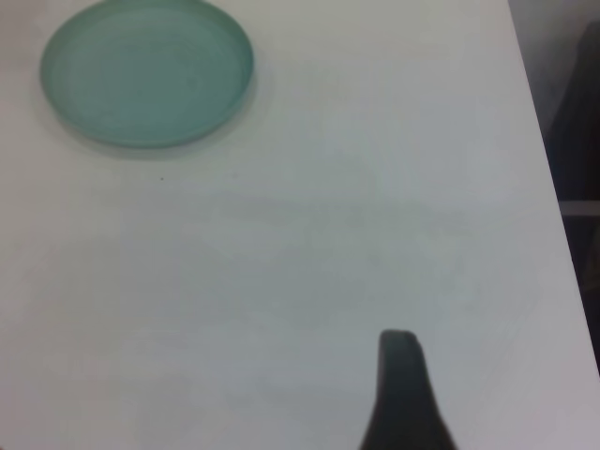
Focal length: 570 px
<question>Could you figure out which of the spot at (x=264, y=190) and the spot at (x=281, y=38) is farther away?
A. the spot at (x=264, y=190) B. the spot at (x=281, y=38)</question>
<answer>B</answer>
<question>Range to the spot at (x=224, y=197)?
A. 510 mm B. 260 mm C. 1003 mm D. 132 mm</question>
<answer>A</answer>
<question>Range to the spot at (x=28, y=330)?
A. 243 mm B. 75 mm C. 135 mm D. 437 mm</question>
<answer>D</answer>
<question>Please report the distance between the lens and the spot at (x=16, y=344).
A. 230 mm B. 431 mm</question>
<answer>B</answer>
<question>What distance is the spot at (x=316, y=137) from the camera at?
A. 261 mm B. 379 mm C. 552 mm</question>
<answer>C</answer>
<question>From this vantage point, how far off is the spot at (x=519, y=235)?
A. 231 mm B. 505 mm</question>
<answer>B</answer>
